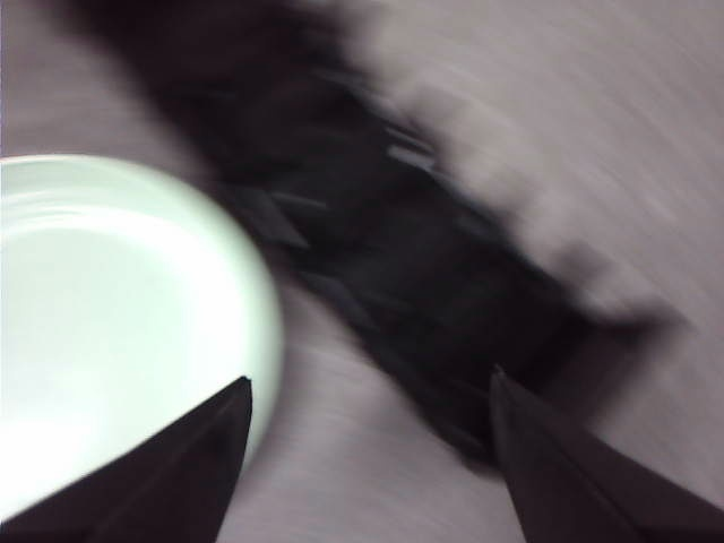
Estimate the straight-line distance from the gripper tips to the green plate at pixel x=114, y=318.
A. 17.4 inches
B. 3.6 inches
C. 38.1 inches
D. 7.9 inches
D
how far forward must the claw go to be level with the rack at pixel x=419, y=284
A. 14.2 inches
B. 6.5 inches
B
If the gripper were to line up with the rack at pixel x=419, y=284, would it shift left or right?
A. right
B. left
A
